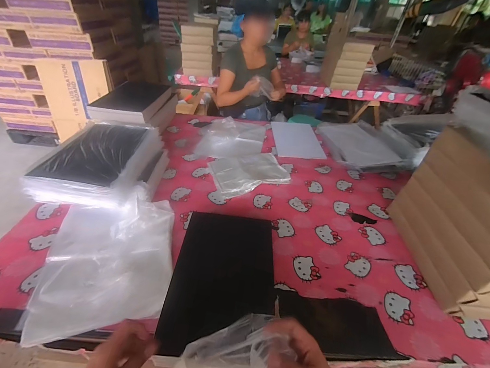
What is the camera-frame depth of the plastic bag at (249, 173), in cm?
101.3
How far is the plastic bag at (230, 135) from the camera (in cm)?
123.5
